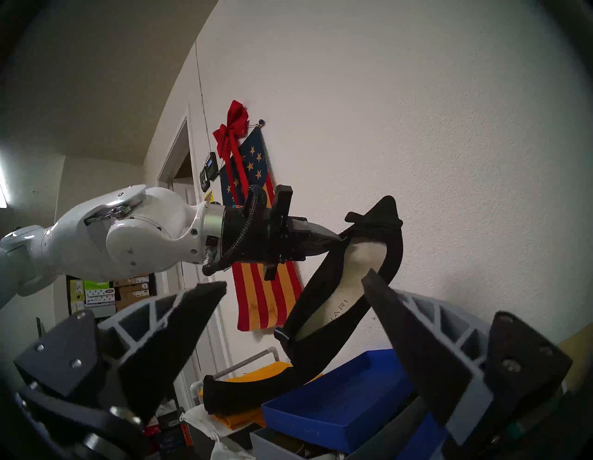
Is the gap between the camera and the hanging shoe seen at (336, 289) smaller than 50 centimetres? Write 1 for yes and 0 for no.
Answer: 1
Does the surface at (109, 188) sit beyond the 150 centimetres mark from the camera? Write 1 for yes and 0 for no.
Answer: 1
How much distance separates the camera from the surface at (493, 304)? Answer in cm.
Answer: 34 centimetres
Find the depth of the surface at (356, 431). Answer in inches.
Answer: 8 inches
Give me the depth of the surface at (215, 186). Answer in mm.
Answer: 1097 millimetres
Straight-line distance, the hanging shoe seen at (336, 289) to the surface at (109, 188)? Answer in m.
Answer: 2.97 metres
